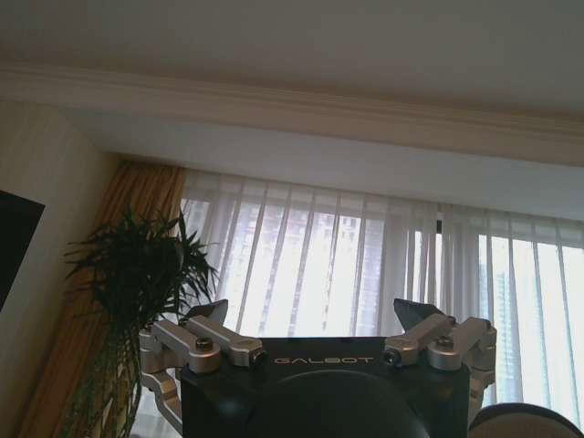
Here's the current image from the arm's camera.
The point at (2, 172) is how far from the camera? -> Roughly 1934 millimetres.
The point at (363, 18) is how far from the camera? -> Roughly 1480 millimetres.
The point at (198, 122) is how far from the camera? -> Roughly 2008 millimetres.
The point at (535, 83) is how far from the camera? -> Roughly 1671 millimetres.
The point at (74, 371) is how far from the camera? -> Roughly 2244 millimetres.
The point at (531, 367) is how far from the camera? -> Roughly 2330 millimetres.
